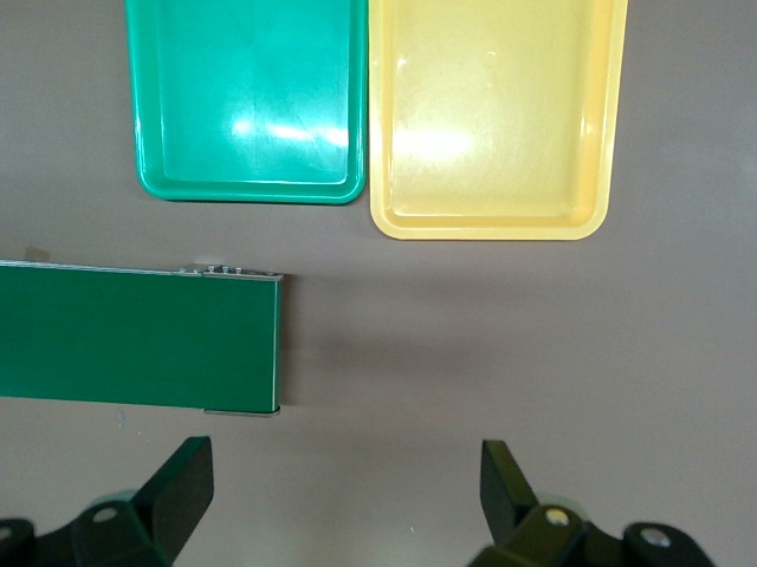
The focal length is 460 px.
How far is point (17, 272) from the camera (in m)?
0.477
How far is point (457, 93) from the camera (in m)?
0.508
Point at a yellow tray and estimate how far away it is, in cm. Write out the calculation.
Position in the image: (495, 91)
Edge pixels: (370, 119), (615, 119)
Apparent size = 615 - 370 = 245 px
Real size: about 26.4 cm
Depth = focal length * real size / apparent size = 460 * 26.4 / 245 = 49.6 cm
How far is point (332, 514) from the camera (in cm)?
61.0
